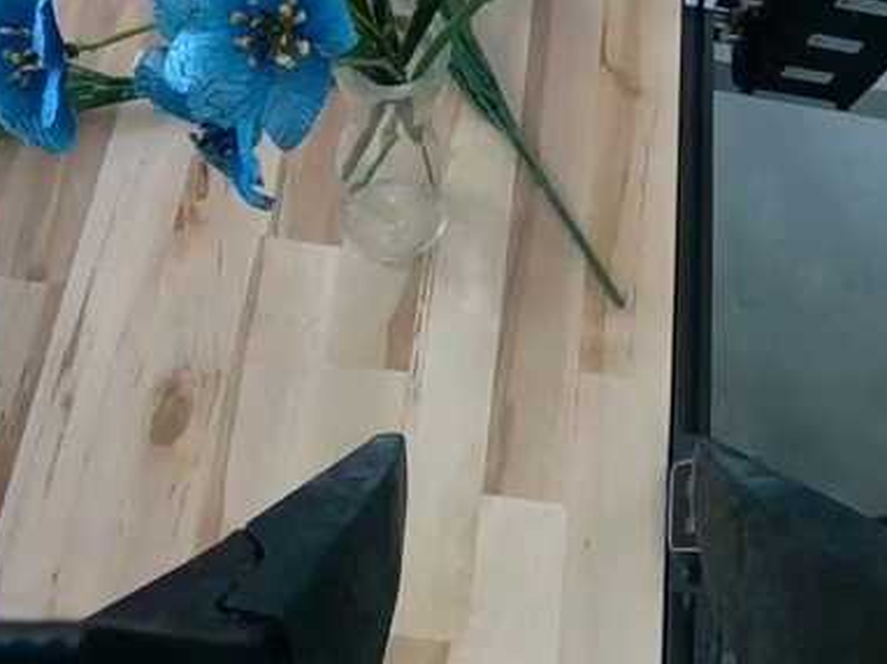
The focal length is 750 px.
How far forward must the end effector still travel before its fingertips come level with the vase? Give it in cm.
23.0
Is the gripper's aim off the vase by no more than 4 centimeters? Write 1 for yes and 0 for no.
0
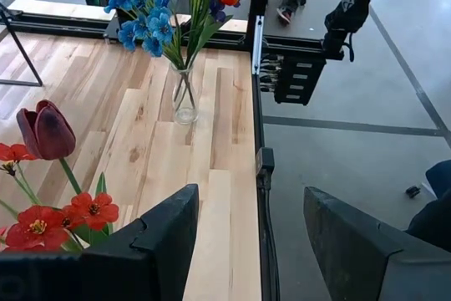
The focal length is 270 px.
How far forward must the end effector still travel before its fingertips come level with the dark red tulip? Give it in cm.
10.3
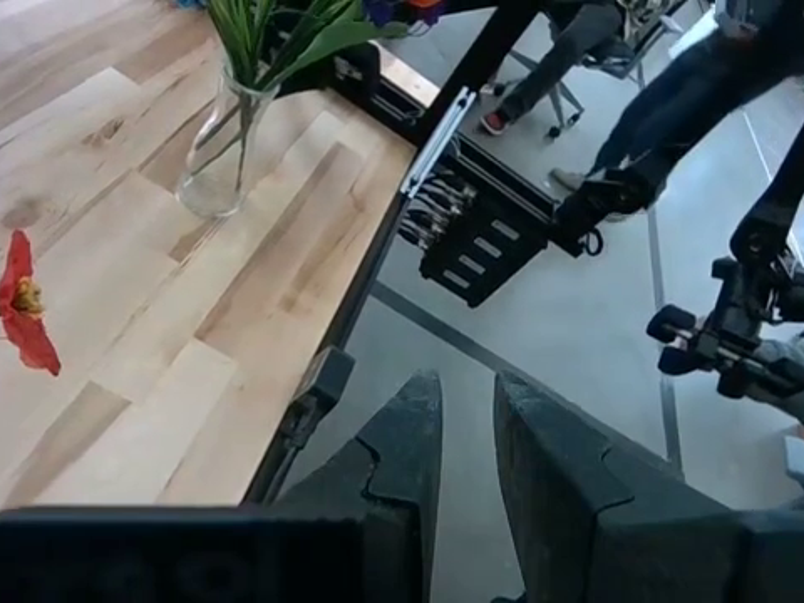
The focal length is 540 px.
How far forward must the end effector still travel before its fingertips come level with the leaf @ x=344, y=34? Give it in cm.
32.1
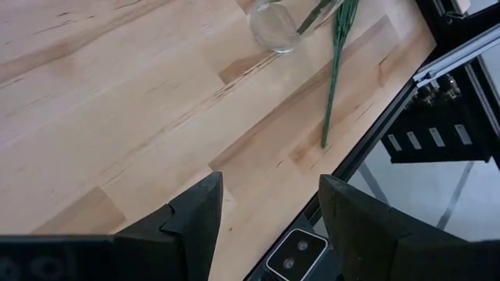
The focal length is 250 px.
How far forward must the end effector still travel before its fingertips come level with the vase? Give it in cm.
19.6
